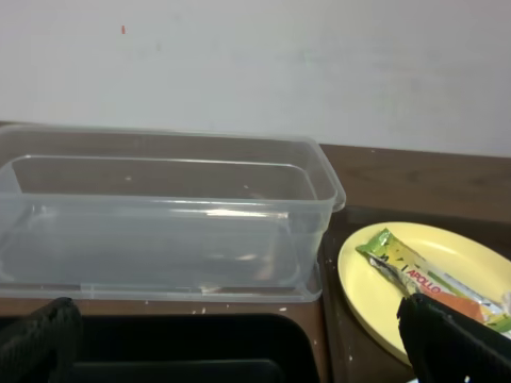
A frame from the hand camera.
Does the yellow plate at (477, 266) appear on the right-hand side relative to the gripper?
yes
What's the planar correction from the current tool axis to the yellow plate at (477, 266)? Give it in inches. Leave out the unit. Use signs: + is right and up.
(9, -6)
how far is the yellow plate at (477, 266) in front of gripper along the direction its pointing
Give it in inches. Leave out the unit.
8
